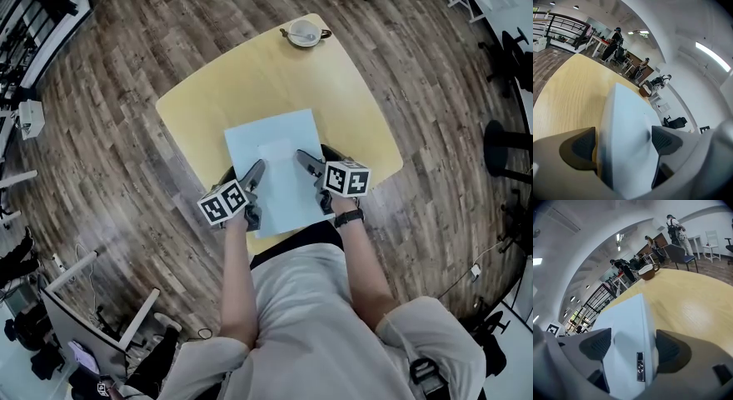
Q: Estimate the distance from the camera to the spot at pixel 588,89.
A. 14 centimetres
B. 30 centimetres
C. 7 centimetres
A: A
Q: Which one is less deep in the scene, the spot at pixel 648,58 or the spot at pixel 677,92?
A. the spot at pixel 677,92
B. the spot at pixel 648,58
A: A
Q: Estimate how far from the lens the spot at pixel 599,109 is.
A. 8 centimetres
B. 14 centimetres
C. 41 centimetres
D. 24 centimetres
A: B
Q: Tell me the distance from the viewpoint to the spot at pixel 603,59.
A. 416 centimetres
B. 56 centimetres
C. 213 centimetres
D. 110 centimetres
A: C
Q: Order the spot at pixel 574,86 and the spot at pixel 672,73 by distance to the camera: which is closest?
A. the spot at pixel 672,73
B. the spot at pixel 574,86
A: B
